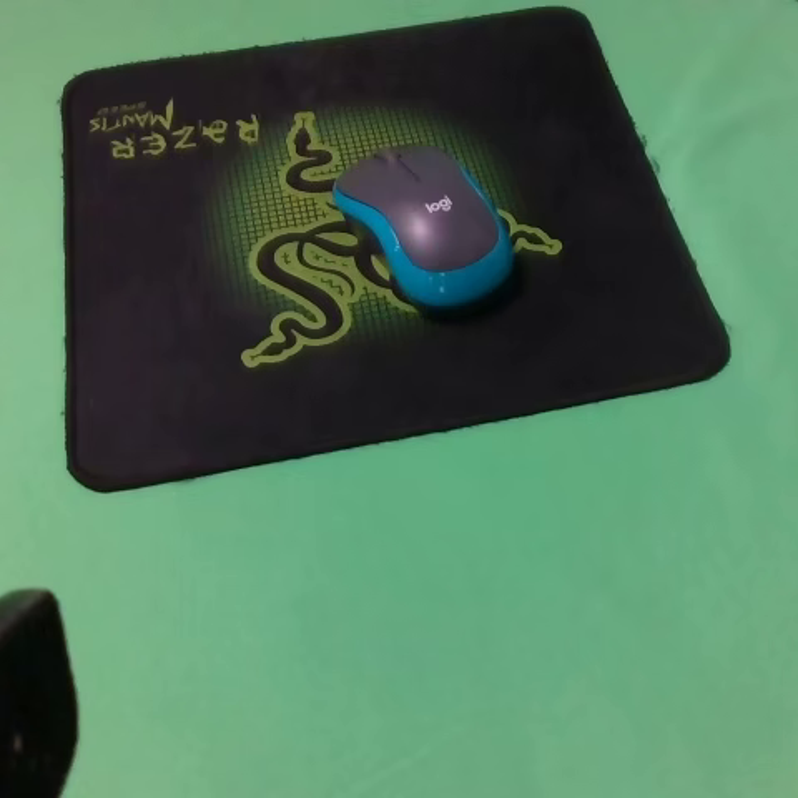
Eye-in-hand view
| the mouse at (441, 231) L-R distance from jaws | Left by 0.2 inches. |
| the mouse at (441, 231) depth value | 16.4 inches. |
